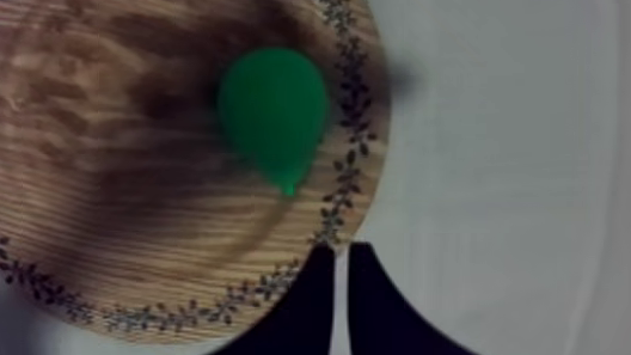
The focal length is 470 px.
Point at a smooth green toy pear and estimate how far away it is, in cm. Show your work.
Position in the image: (273, 91)
Opposite edges: (240, 155), (317, 68)
Size in the image = sqrt((317 - 240)^2 + (155 - 68)^2) = 116 px
Real size: about 6.3 cm
Distance = focal length * real size / size in the image = 470 * 6.3 / 116 = 25.5 cm
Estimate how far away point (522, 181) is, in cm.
35.8
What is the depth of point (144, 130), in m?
0.263
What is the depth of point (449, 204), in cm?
34.1
